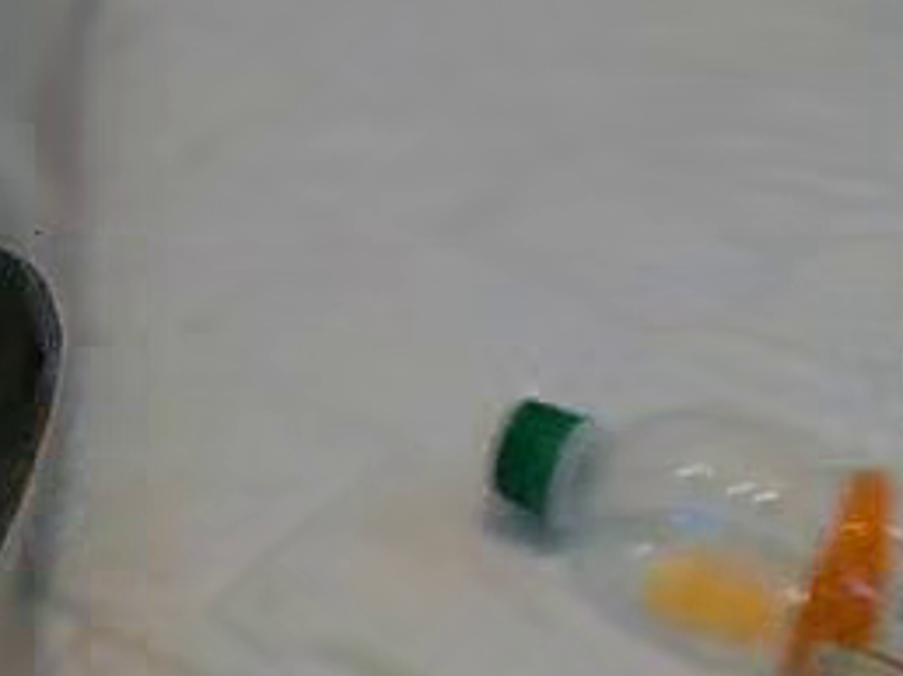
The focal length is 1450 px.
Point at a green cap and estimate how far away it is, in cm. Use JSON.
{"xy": [537, 425], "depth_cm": 38.8}
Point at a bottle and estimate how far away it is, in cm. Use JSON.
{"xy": [708, 530], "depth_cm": 38.5}
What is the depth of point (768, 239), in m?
0.532
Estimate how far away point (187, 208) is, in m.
0.559
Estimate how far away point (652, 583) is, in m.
0.381
